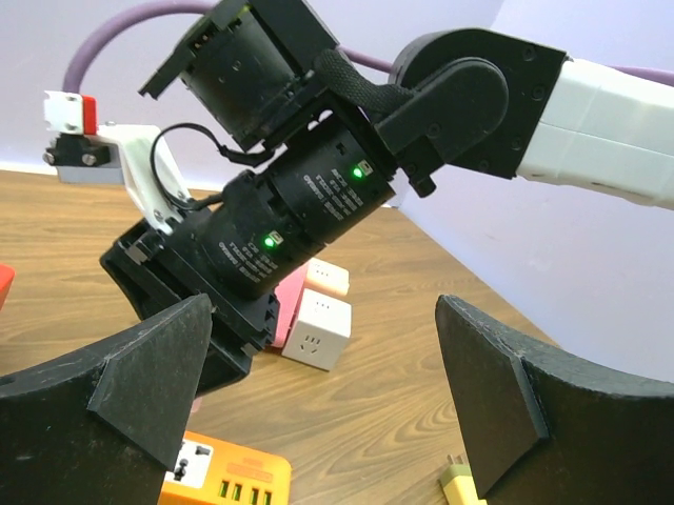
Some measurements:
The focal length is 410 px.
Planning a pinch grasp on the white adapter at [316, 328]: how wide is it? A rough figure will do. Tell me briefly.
Around 62 mm across.

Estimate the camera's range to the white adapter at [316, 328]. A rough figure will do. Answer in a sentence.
It's roughly 433 mm from the lens.

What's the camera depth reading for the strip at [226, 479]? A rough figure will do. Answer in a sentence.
It's about 285 mm away.

